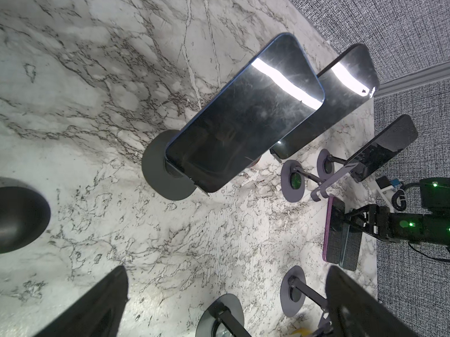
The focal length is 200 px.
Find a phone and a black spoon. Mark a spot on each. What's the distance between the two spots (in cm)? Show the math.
Phone: at (274, 94), depth ≈ 16.6 cm
Black spoon: at (1, 219), depth ≈ 15.1 cm
Difference across the image ≈ 22.9 cm
Depth difference = 16.6 − 15.1 = 1.5 cm
Straight-line distance = √(difference across the image² + depth difference²) = √(22.9² + 1.5²) = 22.9 cm
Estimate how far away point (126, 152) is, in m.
0.22
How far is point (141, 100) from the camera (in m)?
0.23
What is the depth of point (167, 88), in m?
0.26
